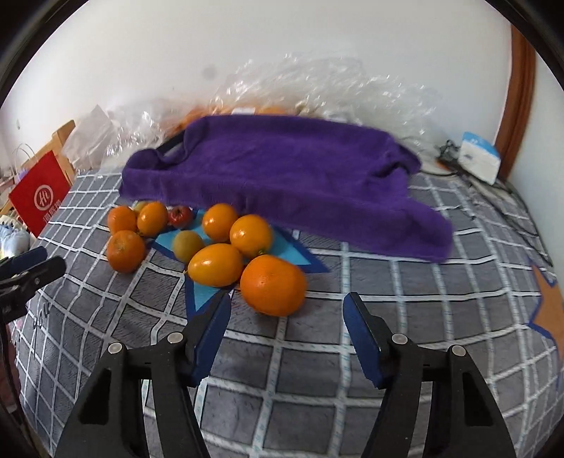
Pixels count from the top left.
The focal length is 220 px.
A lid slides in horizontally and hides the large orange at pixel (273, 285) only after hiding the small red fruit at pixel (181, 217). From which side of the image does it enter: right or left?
left

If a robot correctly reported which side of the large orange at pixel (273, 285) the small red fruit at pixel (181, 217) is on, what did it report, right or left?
left

